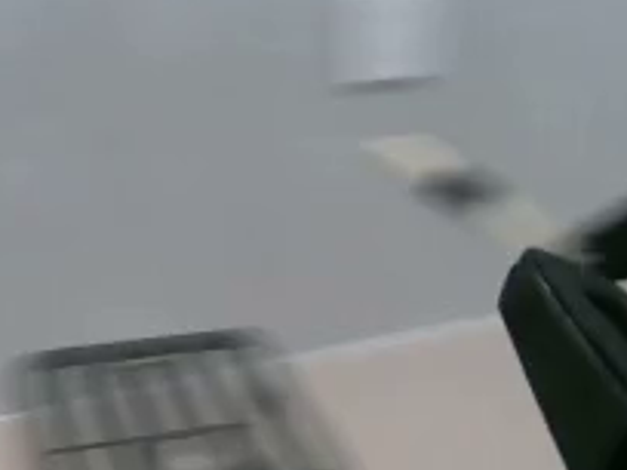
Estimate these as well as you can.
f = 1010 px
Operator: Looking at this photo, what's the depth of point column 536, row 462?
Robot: about 844 millimeters
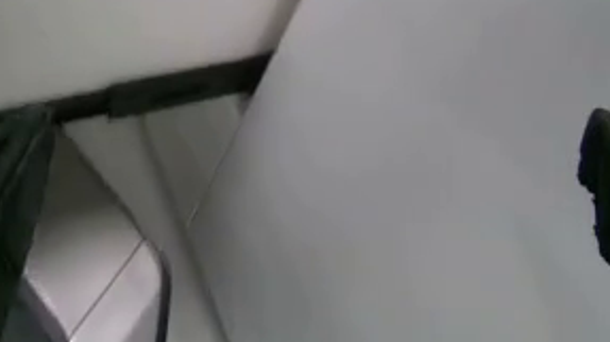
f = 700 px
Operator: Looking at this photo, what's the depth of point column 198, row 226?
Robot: about 609 millimeters
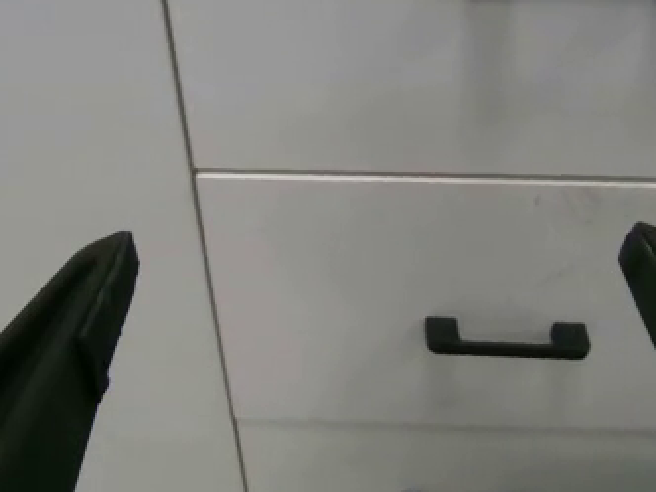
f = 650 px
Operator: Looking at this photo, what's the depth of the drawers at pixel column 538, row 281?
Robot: about 373 millimeters
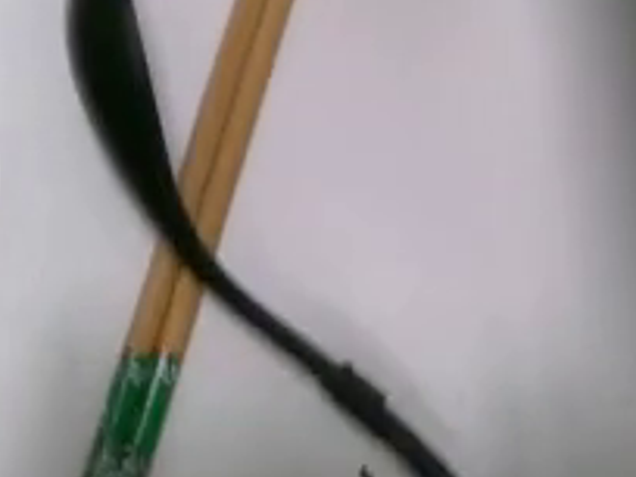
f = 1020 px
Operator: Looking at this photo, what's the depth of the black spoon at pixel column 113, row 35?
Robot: about 254 millimeters
